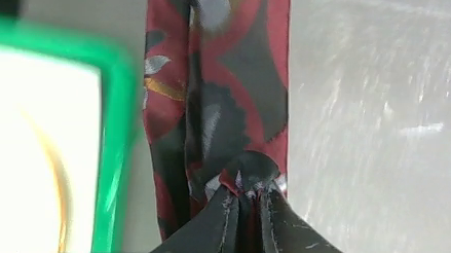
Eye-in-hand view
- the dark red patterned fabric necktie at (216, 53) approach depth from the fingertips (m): 0.023
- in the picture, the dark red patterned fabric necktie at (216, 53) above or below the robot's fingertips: above
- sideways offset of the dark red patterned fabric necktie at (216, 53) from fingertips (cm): left by 1.1
